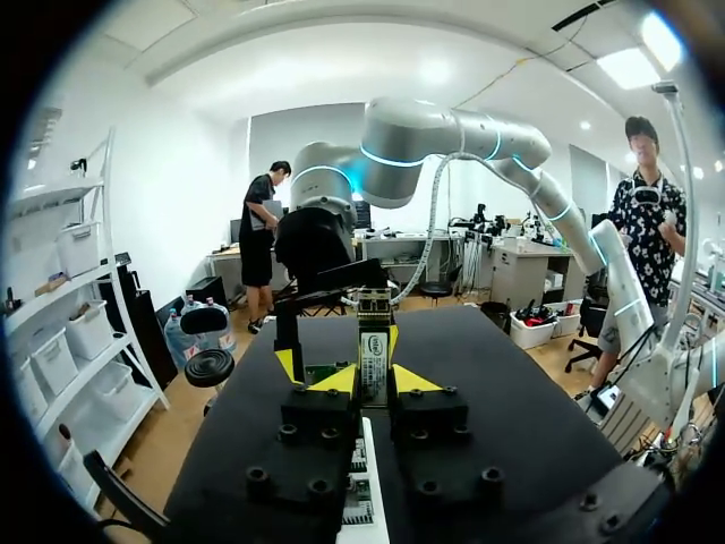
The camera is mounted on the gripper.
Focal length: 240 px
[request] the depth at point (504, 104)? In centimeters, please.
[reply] 210.6
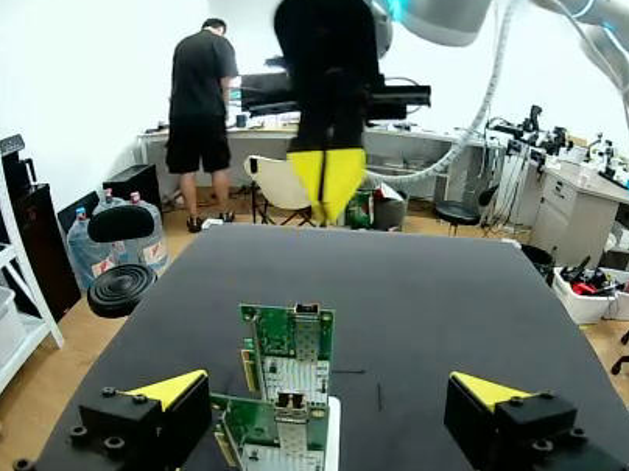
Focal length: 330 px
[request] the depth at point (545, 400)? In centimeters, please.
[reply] 6.5
